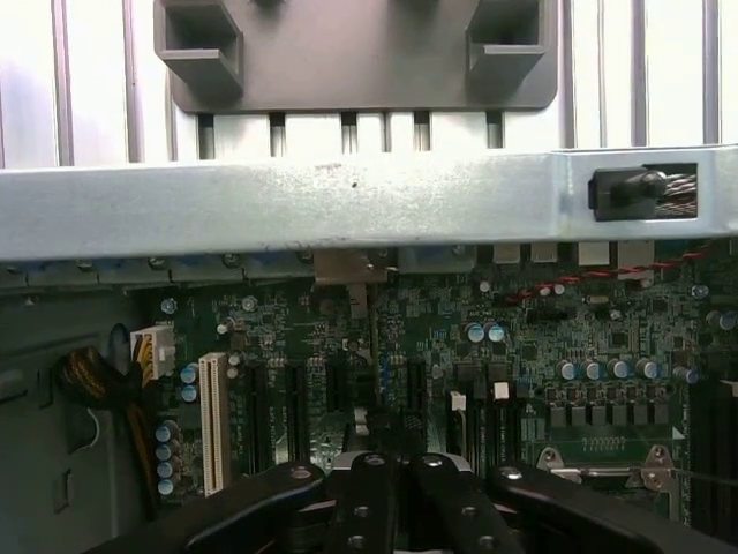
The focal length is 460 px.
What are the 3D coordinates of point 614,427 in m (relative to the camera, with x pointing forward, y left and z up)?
(0.230, -0.126, -0.074)

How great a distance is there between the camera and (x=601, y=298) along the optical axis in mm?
225

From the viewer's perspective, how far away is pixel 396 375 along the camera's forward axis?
0.757ft

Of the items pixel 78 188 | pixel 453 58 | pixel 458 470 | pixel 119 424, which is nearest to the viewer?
pixel 78 188

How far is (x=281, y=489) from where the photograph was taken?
0.092 meters

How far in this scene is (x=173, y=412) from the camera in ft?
0.763

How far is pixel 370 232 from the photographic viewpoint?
81 millimetres

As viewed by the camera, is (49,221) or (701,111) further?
(701,111)

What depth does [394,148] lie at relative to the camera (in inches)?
9.77

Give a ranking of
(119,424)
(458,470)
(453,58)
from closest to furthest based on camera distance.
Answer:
1. (458,470)
2. (119,424)
3. (453,58)

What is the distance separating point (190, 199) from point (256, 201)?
12mm

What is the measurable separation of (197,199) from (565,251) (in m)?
0.184

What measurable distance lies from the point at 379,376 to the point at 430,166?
164mm

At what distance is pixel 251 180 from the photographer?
81 millimetres

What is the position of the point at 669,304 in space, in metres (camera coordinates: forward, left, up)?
(0.228, -0.153, -0.011)

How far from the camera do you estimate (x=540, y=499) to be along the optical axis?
0.091m

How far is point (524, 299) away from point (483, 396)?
0.053 metres

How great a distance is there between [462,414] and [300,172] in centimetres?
16.9

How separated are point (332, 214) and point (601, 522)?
0.074 m

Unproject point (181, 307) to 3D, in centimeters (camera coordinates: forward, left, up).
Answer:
(23.2, 9.5, -1.3)

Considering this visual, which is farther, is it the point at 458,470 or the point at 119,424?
the point at 119,424

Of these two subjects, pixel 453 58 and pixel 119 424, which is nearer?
pixel 119 424

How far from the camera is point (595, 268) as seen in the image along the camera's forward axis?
207 millimetres
